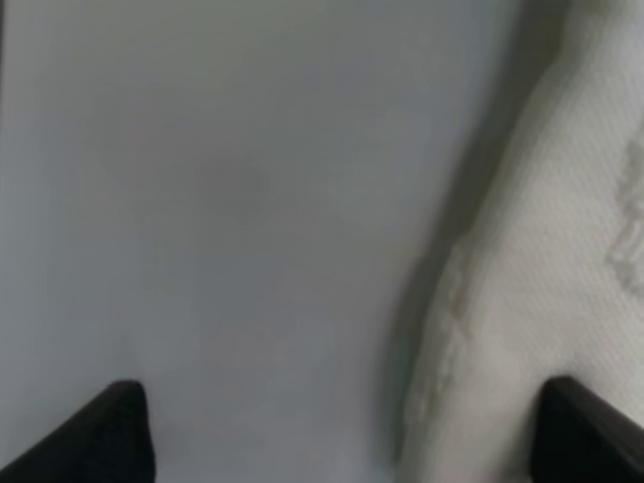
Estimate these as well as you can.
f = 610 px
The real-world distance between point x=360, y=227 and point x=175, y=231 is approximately thirty-three millimetres.
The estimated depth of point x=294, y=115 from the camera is one hundred millimetres.
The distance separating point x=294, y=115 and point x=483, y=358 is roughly fifty-two millimetres.
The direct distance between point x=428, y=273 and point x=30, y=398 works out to eighty-one millimetres.
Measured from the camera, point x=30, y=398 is one hundred twenty-one millimetres away.
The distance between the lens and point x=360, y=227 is one hundred seven millimetres.
